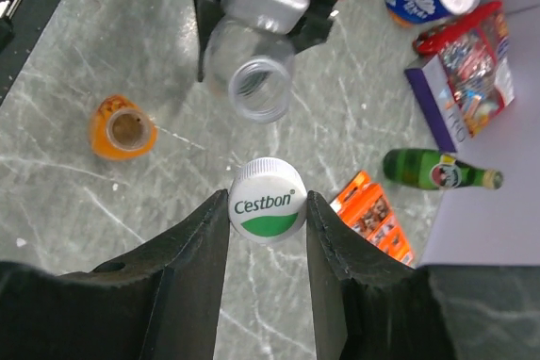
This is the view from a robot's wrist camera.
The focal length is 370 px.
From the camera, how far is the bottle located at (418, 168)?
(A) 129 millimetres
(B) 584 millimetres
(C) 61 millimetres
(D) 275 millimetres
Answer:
B
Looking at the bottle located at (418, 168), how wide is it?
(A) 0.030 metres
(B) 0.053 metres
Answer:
B
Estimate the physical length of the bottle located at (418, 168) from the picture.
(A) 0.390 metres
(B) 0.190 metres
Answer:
B
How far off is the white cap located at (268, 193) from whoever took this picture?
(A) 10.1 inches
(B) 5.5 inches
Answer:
B
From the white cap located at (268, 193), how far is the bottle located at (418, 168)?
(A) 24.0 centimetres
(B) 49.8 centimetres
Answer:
B
